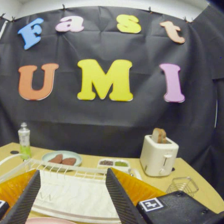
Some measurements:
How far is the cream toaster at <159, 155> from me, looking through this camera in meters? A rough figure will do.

0.49

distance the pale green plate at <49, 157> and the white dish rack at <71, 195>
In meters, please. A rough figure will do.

0.34

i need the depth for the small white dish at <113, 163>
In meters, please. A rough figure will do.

0.61

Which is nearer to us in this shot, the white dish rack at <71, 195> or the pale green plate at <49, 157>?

white dish rack

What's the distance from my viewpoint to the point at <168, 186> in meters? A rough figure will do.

0.41

